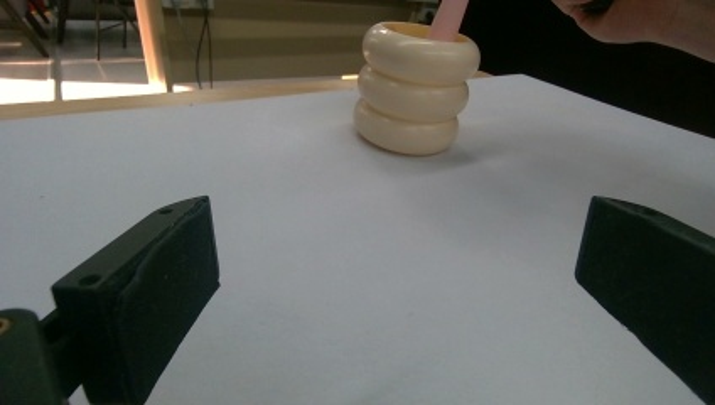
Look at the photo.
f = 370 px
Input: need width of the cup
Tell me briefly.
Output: Best guess: 9.8 cm.
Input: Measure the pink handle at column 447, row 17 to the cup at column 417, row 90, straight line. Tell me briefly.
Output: The distance is about 6.8 cm.
